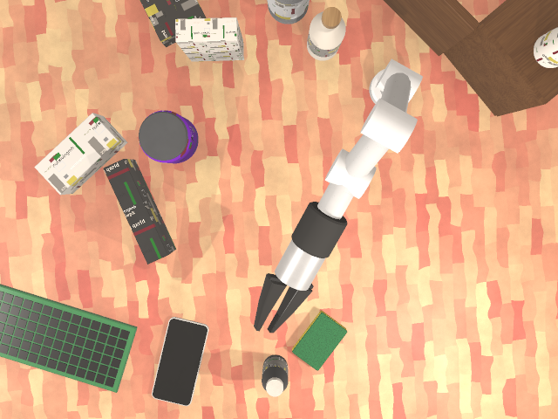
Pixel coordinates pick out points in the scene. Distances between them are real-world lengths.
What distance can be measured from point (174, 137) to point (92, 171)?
0.682 ft

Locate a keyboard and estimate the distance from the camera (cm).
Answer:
[64,339], 130.6 cm

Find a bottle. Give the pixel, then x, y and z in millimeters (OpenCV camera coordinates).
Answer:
(326, 34), at (76, -281, 1116)

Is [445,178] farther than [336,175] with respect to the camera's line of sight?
Yes

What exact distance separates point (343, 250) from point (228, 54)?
41.8 cm

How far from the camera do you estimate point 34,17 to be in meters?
1.29

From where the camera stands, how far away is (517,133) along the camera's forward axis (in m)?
1.30

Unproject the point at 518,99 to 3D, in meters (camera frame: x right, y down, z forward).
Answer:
(0.391, -0.180, 1.133)

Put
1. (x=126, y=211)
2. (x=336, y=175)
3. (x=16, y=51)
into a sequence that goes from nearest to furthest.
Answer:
(x=336, y=175) → (x=126, y=211) → (x=16, y=51)

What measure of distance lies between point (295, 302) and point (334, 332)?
186 mm

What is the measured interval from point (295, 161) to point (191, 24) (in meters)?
0.34

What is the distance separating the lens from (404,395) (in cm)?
132.6

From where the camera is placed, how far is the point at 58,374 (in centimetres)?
132.6

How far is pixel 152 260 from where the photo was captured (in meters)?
1.22

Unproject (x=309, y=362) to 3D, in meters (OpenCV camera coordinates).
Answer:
(0.056, 0.286, 1.298)

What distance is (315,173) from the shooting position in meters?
1.30

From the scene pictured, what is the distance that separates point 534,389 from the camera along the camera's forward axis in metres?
1.32

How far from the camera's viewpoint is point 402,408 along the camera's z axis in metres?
1.33

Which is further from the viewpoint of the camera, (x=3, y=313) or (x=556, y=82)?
(x=3, y=313)
